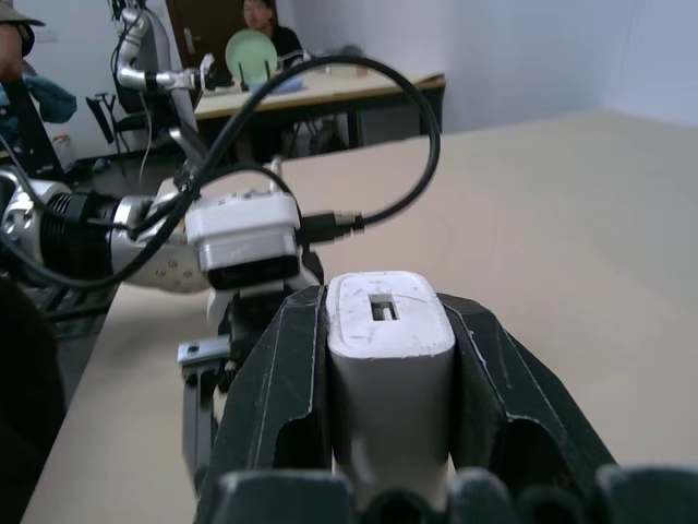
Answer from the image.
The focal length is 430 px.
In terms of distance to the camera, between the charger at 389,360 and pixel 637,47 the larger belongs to pixel 637,47.
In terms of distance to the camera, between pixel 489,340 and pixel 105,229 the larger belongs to pixel 105,229.
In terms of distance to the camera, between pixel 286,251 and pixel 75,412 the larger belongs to pixel 75,412.
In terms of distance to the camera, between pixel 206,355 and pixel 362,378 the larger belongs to pixel 206,355.
